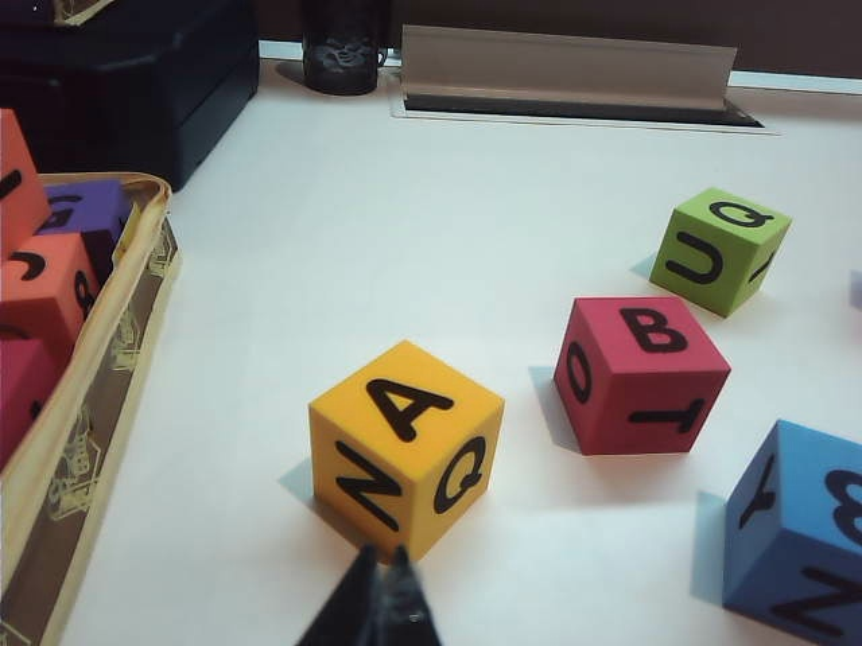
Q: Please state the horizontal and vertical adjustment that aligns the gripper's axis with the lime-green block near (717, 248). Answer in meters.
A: The gripper should go 0.162 meters right and 0.051 meters down.
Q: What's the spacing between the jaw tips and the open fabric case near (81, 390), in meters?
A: About 0.162 meters.
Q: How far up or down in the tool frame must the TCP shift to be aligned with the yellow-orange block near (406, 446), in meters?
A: Go 0.051 meters down.
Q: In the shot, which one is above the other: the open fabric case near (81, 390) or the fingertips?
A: The open fabric case near (81, 390) appears above the fingertips in the shot.
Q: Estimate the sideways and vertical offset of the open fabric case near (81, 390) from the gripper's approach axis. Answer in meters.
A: Move 0.115 meters left and 0.042 meters down.
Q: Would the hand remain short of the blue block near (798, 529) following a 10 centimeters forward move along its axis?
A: Nope
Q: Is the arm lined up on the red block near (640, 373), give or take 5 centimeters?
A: Nope
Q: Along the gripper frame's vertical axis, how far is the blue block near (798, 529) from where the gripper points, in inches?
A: The up/down move of the end effector in its own frame that lines it up with the blue block near (798, 529) is 2.6 inches down.
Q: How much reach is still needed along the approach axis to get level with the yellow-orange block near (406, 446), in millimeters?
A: Roughly 89 millimeters.
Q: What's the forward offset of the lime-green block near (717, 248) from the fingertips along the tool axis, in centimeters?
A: About 26.1 centimeters.
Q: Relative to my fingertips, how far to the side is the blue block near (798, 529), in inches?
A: 4.6 inches right, approximately.
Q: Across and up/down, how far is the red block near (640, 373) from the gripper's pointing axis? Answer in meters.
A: To center the red block near (640, 373) on the tool axis, the gripper moves 0.085 meters right and 0.053 meters down.
